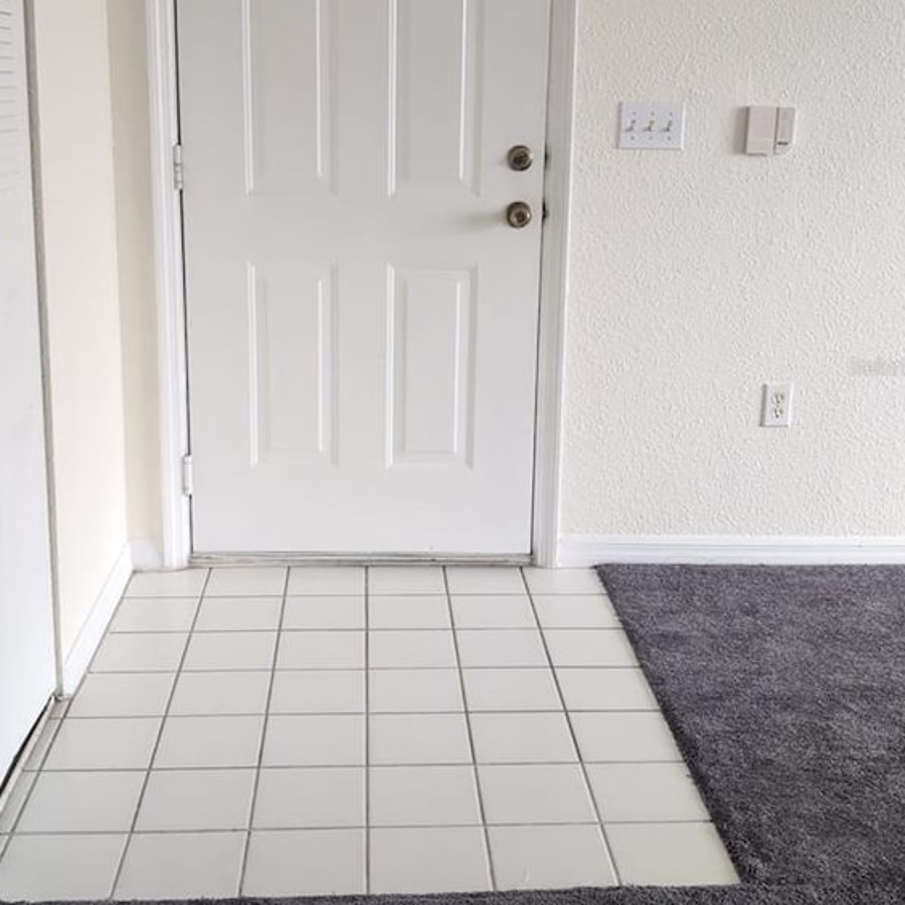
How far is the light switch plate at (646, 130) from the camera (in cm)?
308.4
